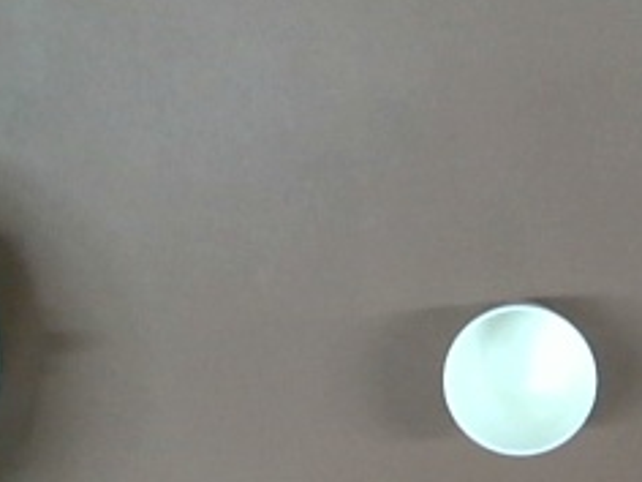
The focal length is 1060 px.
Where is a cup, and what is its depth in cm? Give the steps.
Position in the image: (518, 368)
Opposite edges: (444, 379), (597, 379)
Size in pixels = 597 - 444 = 153 px
True size: about 7.6 cm
Depth = focal length * true size / size in pixels = 1060 * 7.6 / 153 = 52.7 cm
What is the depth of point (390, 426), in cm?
62.4
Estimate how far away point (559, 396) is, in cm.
53.0
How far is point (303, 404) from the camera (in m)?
0.624
